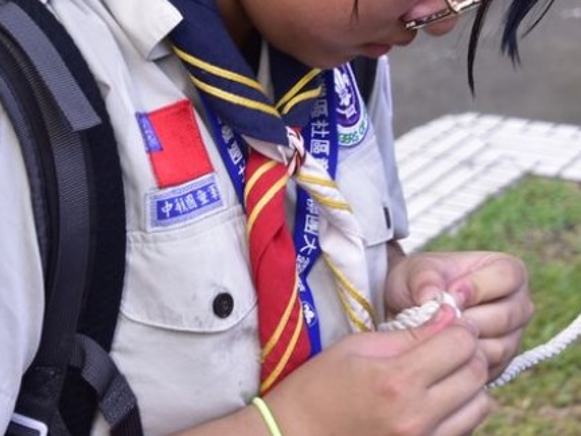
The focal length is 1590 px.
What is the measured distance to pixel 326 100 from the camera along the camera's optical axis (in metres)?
1.58

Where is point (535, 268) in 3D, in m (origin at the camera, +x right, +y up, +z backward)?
(0.68, -0.14, -4.47)

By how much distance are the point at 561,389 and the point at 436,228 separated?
86 cm

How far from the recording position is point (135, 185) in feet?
4.25

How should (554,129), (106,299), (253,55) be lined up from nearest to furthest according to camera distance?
1. (106,299)
2. (253,55)
3. (554,129)

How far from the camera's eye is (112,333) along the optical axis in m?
1.30

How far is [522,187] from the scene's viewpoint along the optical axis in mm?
5054

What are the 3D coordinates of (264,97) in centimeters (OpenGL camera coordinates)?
(-2, 11, -139)

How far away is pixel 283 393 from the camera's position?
1361 mm

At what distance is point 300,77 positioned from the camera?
59.4 inches

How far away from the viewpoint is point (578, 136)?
219 inches

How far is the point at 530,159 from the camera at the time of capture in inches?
210

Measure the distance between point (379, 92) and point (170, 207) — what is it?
1.76 feet

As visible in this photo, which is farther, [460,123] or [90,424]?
[460,123]

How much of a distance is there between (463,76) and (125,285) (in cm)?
500

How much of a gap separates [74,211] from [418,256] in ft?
1.76

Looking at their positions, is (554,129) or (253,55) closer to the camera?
(253,55)

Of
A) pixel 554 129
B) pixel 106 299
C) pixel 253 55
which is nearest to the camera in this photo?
pixel 106 299

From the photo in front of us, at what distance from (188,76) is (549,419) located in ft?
8.60

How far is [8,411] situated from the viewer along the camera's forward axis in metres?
1.23

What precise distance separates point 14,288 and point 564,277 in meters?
3.31

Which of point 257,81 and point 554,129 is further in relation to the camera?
point 554,129

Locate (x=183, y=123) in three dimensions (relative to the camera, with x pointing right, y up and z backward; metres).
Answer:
(-0.09, 0.08, -1.35)
